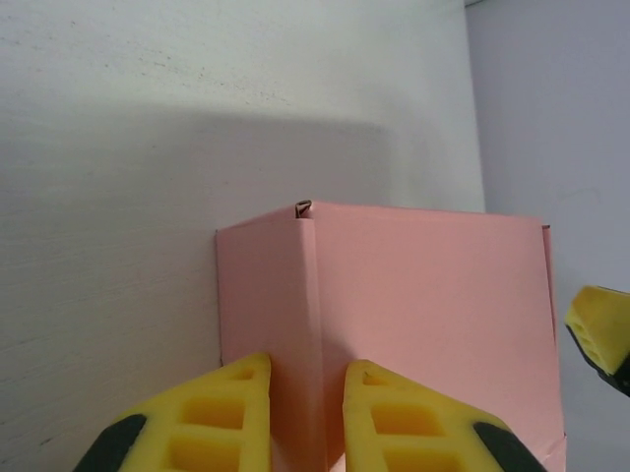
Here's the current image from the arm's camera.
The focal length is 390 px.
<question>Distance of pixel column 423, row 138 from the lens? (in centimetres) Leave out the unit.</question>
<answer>32.8</answer>
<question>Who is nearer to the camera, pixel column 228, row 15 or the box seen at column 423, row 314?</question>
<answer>box seen at column 423, row 314</answer>
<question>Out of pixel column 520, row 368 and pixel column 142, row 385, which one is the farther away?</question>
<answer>pixel column 520, row 368</answer>
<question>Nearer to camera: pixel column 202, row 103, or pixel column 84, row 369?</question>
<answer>pixel column 84, row 369</answer>
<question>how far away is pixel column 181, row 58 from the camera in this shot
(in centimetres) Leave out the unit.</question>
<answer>10.9</answer>
